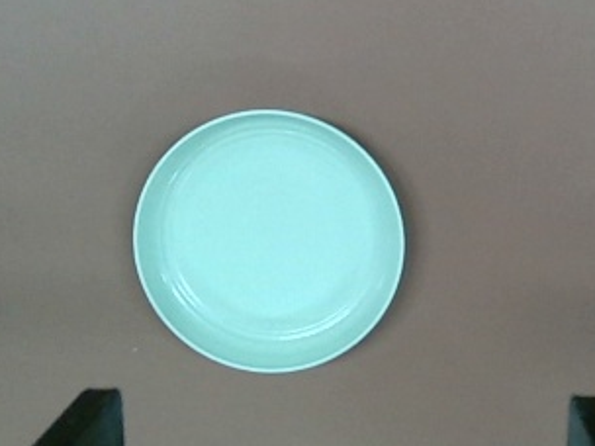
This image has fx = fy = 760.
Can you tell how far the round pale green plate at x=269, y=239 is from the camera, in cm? Roughly 57.3 centimetres
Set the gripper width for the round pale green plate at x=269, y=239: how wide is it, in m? Roughly 0.200 metres
